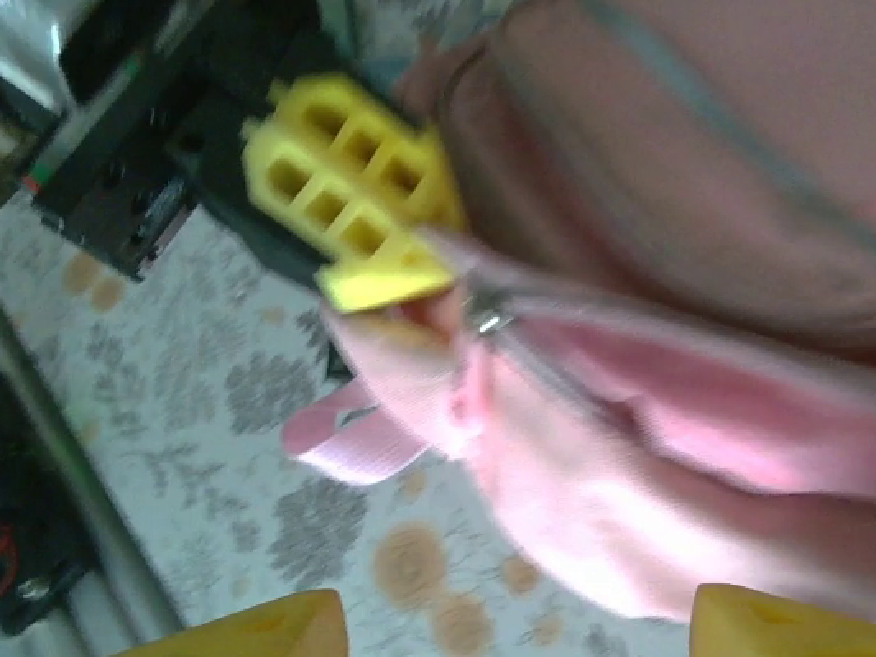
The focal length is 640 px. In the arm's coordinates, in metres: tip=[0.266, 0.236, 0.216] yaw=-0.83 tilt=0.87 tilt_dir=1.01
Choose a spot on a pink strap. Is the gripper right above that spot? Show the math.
Pink strap: at (365, 449)
Going straight down, the gripper lands at: (662, 627)
Error right in the image ≈ -0.078 m
Error up in the image ≈ 0.055 m
Image right, in the arm's axes = (cos(yaw), sin(yaw)) = (cos(-0.83), sin(-0.83)) = (0.675, -0.738)
Image up, in the arm's axes = (-sin(yaw), cos(yaw)) = (0.738, 0.675)
Move = error right × image right + error up × image up = -0.078 × (0.675, -0.738) + 0.055 × (0.738, 0.675) = (-0.012, 0.095) m
Target = tip + move = (0.266, 0.236) + (-0.012, 0.095) = (0.254, 0.331) m
Length of the move = √((-0.012)² + 0.095²) = 0.096 m
Lined up (within 0.02 m)? 0.096 ≥ 0.02, so no
